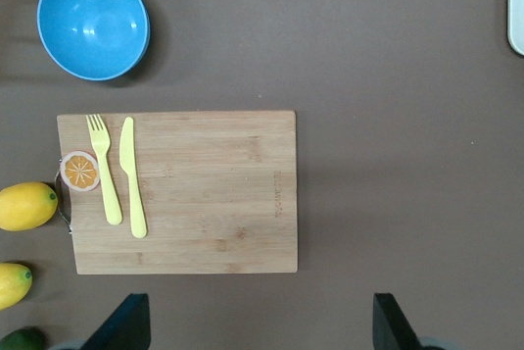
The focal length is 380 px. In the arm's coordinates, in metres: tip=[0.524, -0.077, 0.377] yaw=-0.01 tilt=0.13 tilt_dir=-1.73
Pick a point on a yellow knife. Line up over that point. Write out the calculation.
Yellow knife: pixel (127, 139)
Going straight down, the gripper lands at: (283, 146)
Gap right in the image ≈ -0.214 m
Gap up in the image ≈ 0.015 m
Image right, in the arm's axes = (cos(yaw), sin(yaw)) = (cos(-0.01), sin(-0.01)) = (1.000, -0.010)
Image up, in the arm's axes = (-sin(yaw), cos(yaw)) = (0.010, 1.000)
Move = gap right × image right + gap up × image up = -0.214 × (1.000, -0.010) + 0.015 × (0.010, 1.000) = (-0.214, 0.017) m
New position = tip + move = (0.524, -0.077) + (-0.214, 0.017) = (0.310, -0.060) m
Length of the move = √((-0.214)² + 0.017²) = 0.215 m
Lined up before the move (within 0.02 m)? 0.215 ≥ 0.02, so no
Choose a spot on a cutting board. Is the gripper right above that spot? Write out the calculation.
Cutting board: pixel (216, 173)
Going straight down, the gripper lands at: (283, 146)
Gap right in the image ≈ -0.095 m
Gap up in the image ≈ -0.036 m
Image right, in the arm's axes = (cos(yaw), sin(yaw)) = (cos(-0.01), sin(-0.01)) = (1.000, -0.010)
Image up, in the arm's axes = (-sin(yaw), cos(yaw)) = (0.010, 1.000)
Move = gap right × image right + gap up × image up = -0.095 × (1.000, -0.010) + (-0.036) × (0.010, 1.000) = (-0.095, -0.035) m
New position = tip + move = (0.524, -0.077) + (-0.095, -0.035) = (0.429, -0.112) m
Length of the move = √((-0.095)² + (-0.035)²) = 0.101 m
Lined up (within 0.02 m)? 0.101 ≥ 0.02, so no
